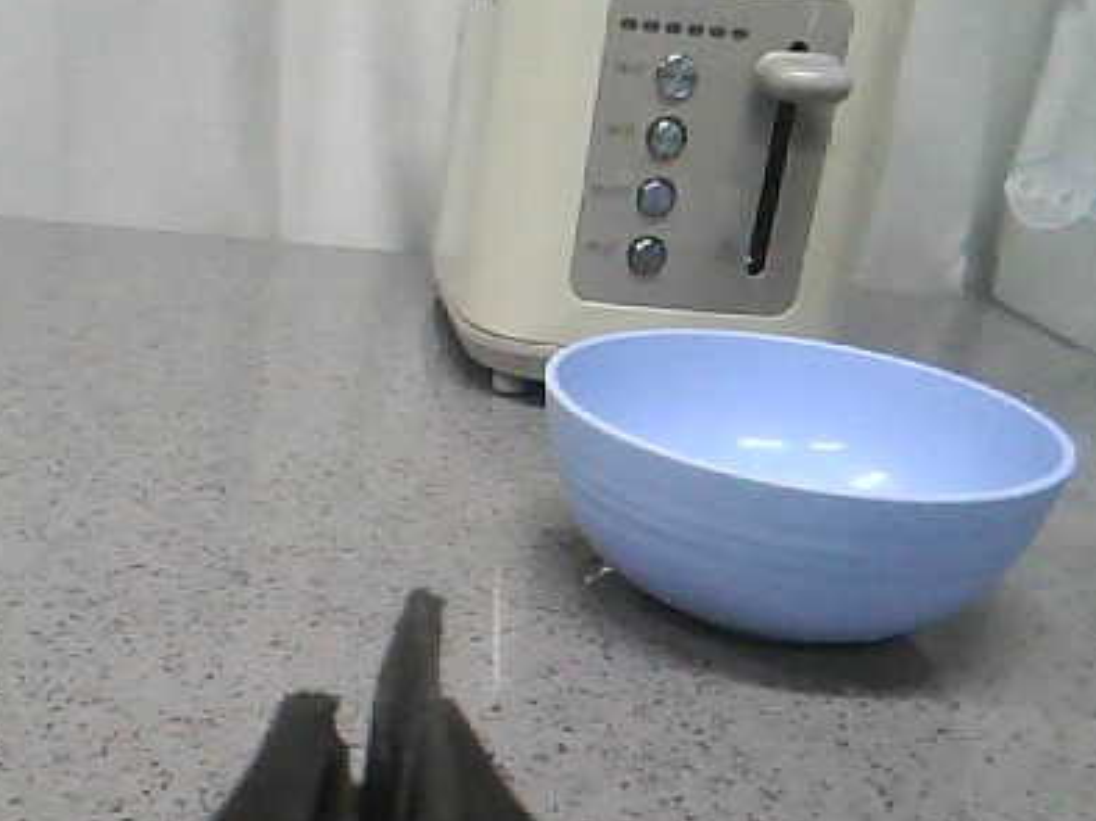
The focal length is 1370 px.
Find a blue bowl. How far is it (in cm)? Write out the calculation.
Pixel: (805, 491)
Endpoints: (554, 450), (1037, 530)
Span in the image = √((1037 − 554)² + (530 − 450)²) = 490 px
Actual span ≈ 11.3 cm
Distance = focal length × actual span ÷ span in the image = 1370 × 11.3 ÷ 490 = 31.6 cm
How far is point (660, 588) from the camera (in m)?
0.342
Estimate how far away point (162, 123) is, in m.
0.725
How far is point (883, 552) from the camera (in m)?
0.308
